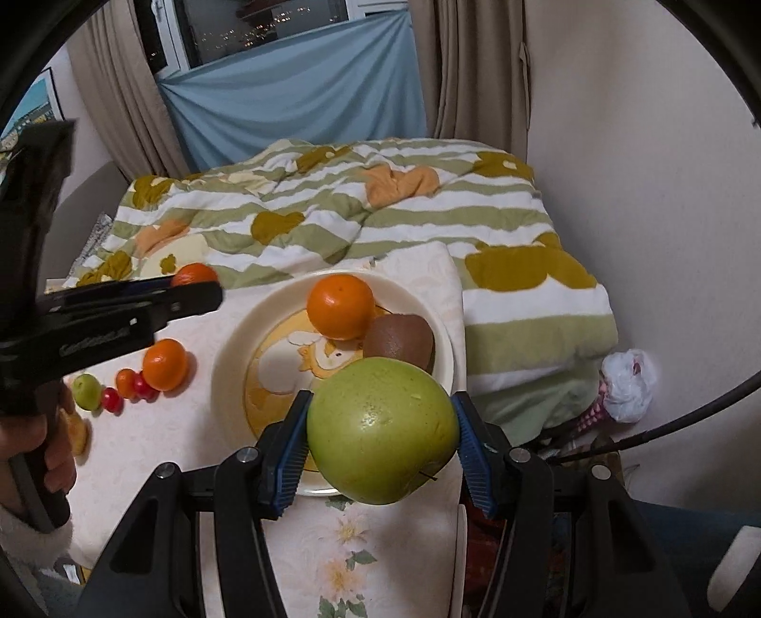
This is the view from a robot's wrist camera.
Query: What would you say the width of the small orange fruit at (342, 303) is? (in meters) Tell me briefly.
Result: 0.058 m, roughly.
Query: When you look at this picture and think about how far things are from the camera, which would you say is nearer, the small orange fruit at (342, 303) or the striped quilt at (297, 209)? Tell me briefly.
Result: Going with the small orange fruit.
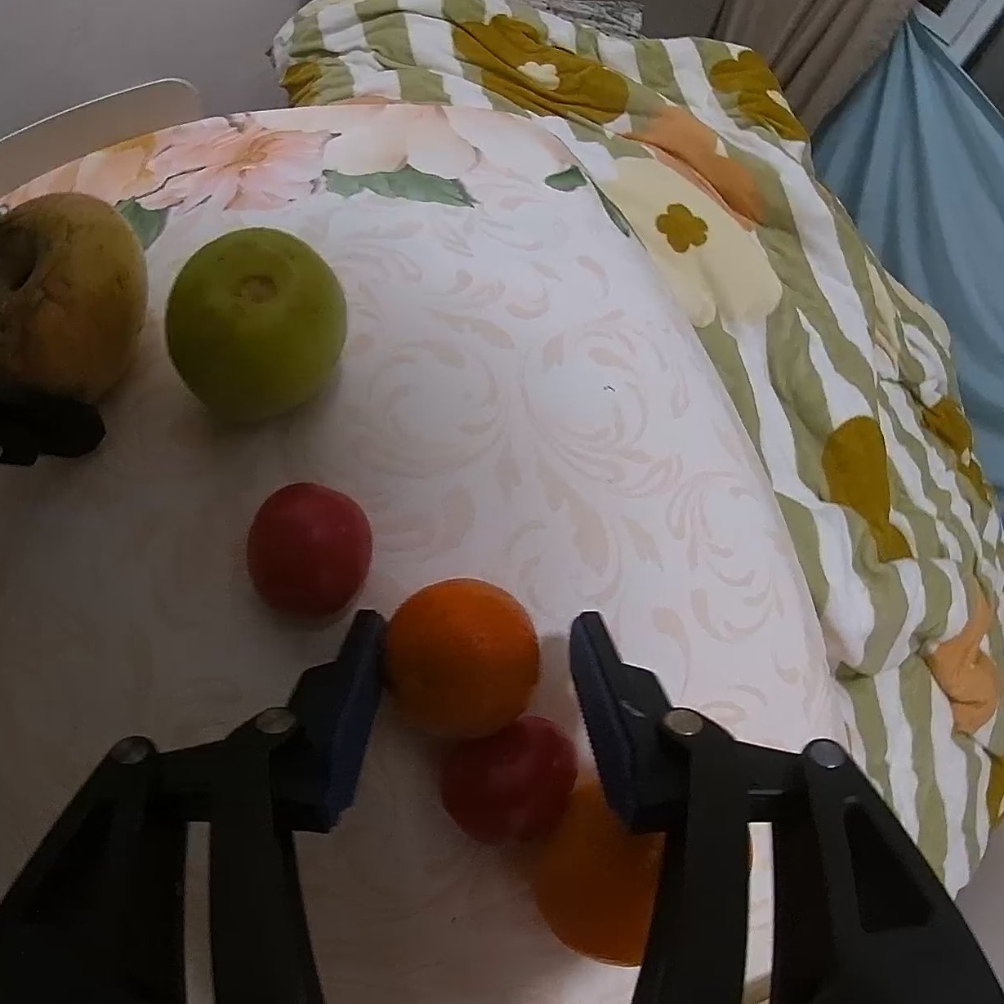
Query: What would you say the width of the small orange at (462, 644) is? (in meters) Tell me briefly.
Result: 0.034 m, roughly.
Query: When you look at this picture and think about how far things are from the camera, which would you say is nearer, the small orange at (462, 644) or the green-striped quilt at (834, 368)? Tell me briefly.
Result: Going with the small orange.
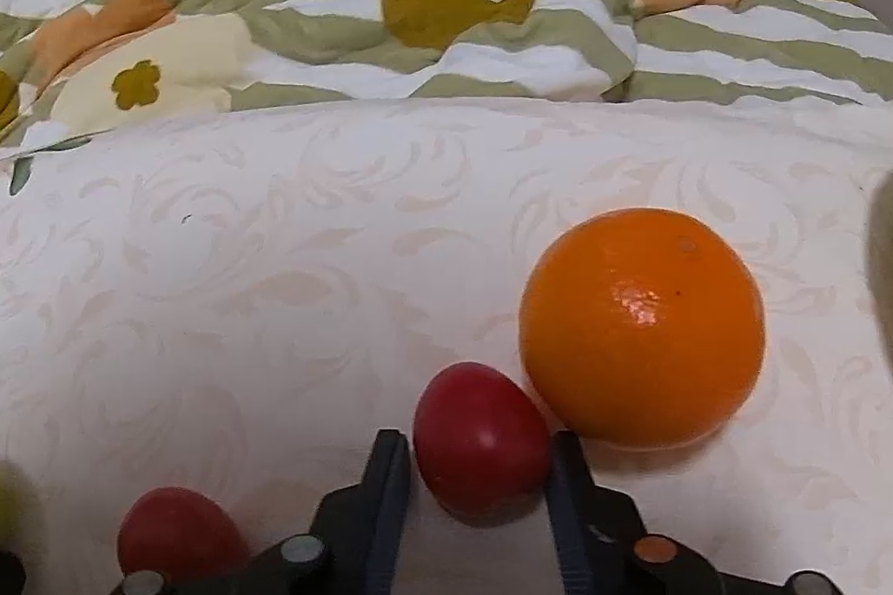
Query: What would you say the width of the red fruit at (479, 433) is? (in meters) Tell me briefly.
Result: 0.028 m, roughly.
